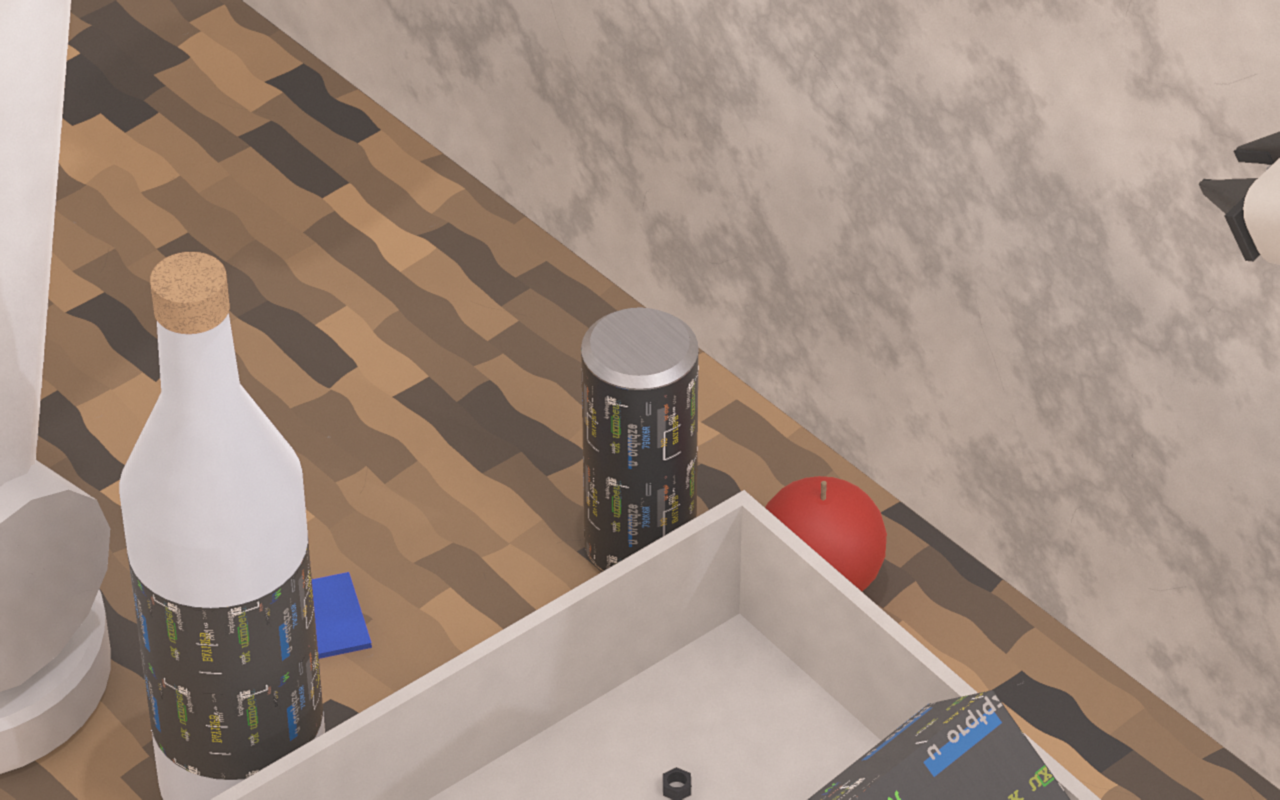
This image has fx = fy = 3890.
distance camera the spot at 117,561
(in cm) 184
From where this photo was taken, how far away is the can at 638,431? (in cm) 176
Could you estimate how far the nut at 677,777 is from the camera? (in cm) 174
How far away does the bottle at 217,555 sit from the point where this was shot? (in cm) 160
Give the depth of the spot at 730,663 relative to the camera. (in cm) 179
